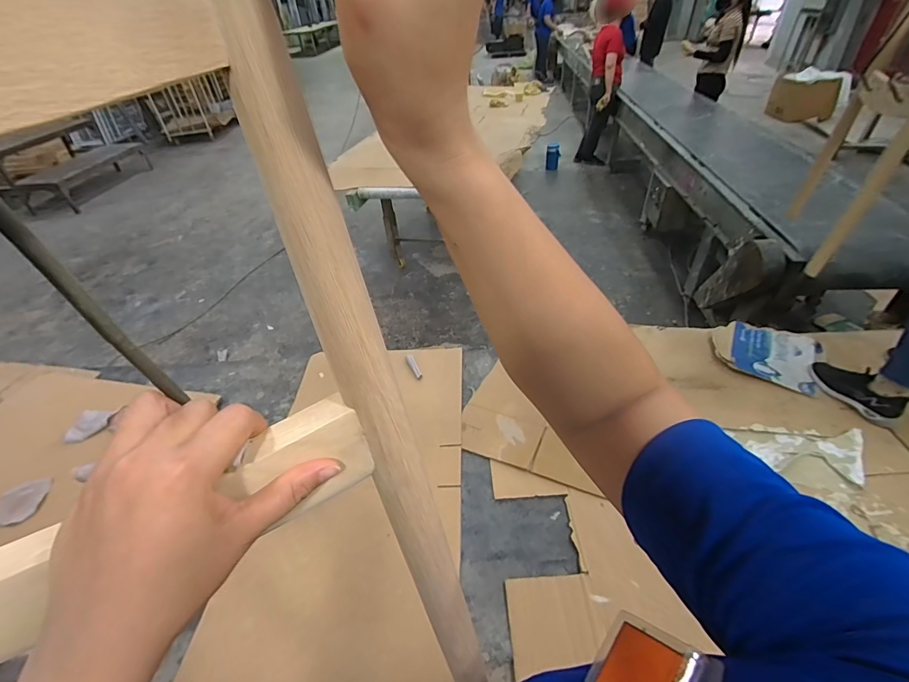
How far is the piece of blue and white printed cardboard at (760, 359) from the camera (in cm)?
130.2
